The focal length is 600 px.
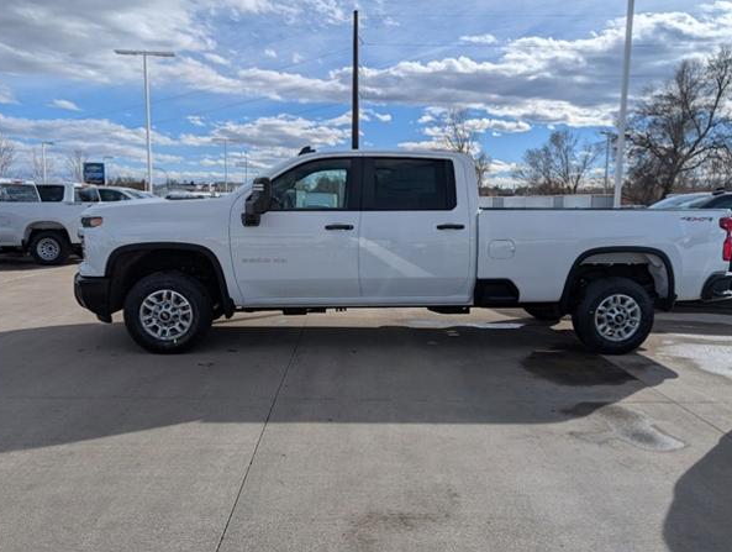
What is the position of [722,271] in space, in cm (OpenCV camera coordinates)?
(380, -5, 633)

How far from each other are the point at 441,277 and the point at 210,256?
2346mm

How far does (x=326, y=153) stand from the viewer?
613 cm

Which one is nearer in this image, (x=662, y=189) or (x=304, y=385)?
(x=304, y=385)

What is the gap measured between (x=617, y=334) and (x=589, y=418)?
6.66 ft

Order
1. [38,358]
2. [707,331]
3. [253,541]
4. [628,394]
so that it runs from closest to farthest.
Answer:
[253,541] < [628,394] < [38,358] < [707,331]

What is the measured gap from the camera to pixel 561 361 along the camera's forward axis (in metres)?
6.12

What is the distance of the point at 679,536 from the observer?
117 inches

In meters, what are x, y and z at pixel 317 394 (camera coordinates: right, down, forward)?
(-0.40, 0.99, 5.02)

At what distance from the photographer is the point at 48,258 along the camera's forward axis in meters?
14.6

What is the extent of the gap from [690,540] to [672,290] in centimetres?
385

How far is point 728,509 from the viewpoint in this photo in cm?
324

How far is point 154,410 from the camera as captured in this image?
15.2 ft

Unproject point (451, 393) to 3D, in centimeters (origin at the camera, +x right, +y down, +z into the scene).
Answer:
(72, 99, 507)

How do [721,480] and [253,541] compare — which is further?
[721,480]

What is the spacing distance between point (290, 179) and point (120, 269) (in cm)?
196

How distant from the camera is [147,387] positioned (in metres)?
5.19

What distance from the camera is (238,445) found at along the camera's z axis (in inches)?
158

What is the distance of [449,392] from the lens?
5101 mm

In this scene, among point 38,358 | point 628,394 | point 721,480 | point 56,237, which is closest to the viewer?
point 721,480

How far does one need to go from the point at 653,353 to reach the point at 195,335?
4886 millimetres

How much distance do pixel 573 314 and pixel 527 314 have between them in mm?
2394
